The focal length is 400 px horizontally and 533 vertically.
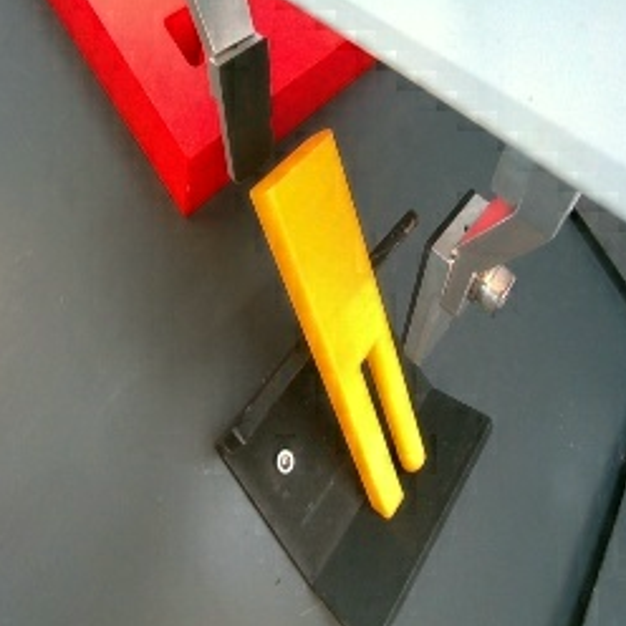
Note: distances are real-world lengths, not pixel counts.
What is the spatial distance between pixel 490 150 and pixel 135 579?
34.8 centimetres

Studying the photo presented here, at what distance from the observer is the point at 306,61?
0.750 ft

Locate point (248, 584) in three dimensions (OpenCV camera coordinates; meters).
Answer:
(-0.034, 0.106, 0.204)

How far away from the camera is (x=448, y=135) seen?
0.33 meters

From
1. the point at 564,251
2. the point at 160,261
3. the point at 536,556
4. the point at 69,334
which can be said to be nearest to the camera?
the point at 69,334

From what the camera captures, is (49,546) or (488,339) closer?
(49,546)

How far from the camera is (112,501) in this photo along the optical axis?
0.19m

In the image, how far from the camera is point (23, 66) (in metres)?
0.22

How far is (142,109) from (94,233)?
58 mm

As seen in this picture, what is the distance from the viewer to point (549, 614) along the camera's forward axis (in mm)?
259

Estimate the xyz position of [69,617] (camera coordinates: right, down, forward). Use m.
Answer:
(-0.111, 0.104, 0.177)

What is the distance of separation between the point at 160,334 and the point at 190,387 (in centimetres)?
2.8

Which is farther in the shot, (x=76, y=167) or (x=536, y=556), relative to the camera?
(x=536, y=556)

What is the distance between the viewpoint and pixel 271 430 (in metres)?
0.22

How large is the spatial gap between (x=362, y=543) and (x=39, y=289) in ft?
0.65

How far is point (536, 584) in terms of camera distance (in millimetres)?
261

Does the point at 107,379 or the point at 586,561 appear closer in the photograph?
the point at 107,379

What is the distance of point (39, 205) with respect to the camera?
21.0 centimetres

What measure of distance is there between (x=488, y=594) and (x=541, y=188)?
23.8cm

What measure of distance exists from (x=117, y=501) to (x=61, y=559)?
2.9cm

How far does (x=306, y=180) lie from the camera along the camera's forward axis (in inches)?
5.93

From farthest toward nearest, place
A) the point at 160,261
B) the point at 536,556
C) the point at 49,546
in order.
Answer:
1. the point at 536,556
2. the point at 160,261
3. the point at 49,546

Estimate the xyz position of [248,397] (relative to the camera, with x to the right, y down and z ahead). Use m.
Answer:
(-0.037, 0.036, 0.225)
